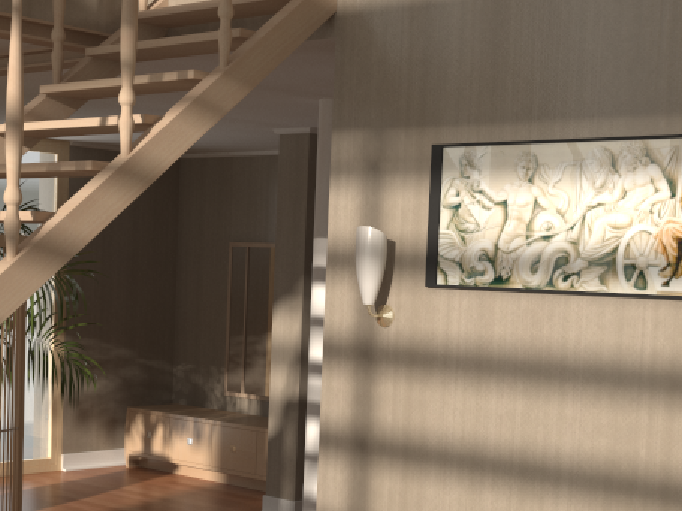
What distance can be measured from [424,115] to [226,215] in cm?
555

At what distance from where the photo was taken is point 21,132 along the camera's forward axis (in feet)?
12.9

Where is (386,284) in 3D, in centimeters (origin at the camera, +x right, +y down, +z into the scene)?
(16, 11, 475)

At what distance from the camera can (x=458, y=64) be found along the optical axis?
4.58 meters

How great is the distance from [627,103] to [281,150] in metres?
4.28

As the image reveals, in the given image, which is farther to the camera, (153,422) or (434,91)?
(153,422)

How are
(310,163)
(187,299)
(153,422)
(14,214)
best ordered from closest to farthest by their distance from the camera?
(14,214) → (310,163) → (153,422) → (187,299)

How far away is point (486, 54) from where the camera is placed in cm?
451

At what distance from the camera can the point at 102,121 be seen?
14.8 ft

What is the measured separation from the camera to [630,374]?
410cm

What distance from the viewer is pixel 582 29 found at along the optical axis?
427 centimetres

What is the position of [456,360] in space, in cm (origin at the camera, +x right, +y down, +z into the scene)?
(40, 36, 453)

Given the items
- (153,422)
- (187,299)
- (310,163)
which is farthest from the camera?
(187,299)

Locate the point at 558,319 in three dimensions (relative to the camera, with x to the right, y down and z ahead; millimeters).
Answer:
(699, 206, 4278)

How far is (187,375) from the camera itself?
10.3m

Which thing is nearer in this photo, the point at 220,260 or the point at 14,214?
the point at 14,214

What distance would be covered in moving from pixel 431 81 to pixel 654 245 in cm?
104

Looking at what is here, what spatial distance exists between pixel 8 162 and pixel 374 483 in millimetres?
1762

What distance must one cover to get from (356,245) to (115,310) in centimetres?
563

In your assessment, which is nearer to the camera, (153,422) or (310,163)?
(310,163)

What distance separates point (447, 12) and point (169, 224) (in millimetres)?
6034

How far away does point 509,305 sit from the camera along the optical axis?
4403 millimetres

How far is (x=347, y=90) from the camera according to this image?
16.1 ft
